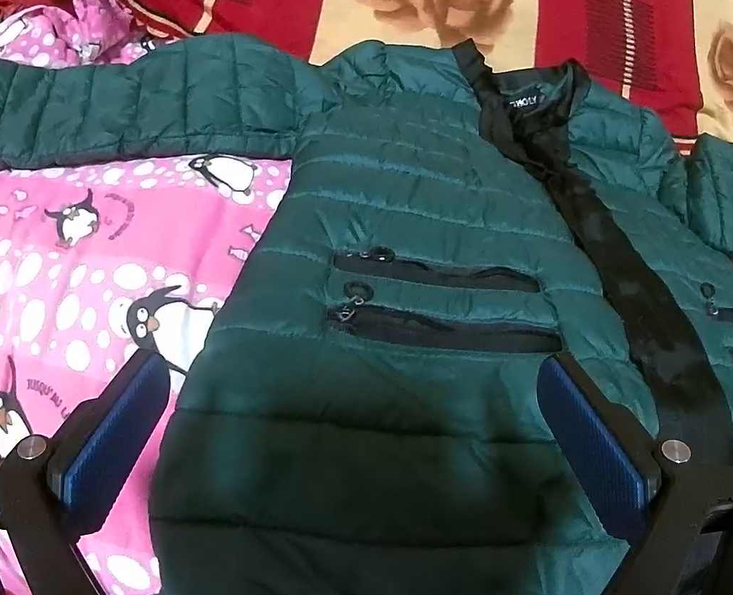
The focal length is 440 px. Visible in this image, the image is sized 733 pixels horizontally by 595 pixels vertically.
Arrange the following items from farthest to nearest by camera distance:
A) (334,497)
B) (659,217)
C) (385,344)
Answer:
(659,217) > (385,344) > (334,497)

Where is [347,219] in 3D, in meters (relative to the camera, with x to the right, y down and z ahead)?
(-0.010, -0.043, 0.239)

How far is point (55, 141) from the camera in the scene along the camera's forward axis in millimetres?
268

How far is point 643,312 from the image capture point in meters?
0.224

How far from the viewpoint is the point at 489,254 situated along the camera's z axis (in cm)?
24.0

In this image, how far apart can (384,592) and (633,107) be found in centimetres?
56.4

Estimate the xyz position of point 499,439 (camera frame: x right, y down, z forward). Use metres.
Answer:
(0.050, 0.055, 0.158)

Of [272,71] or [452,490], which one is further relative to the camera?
[272,71]

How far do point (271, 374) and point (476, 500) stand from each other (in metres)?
0.089

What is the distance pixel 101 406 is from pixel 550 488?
5.92 inches

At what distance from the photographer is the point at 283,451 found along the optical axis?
0.475 feet

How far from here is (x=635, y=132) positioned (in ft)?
1.432

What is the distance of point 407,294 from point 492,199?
119 millimetres

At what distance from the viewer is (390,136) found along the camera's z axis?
325 millimetres

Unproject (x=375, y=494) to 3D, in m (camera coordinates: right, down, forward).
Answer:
(0.003, 0.067, 0.139)

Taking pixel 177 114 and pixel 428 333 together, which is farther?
pixel 177 114

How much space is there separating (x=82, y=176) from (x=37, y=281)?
0.118 m

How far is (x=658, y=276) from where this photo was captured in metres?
0.260

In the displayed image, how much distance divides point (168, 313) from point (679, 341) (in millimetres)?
279

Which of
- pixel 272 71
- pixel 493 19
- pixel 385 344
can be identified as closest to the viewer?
pixel 385 344

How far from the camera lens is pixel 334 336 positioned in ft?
0.600

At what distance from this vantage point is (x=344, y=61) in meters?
0.423

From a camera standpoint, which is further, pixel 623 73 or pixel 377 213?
pixel 623 73
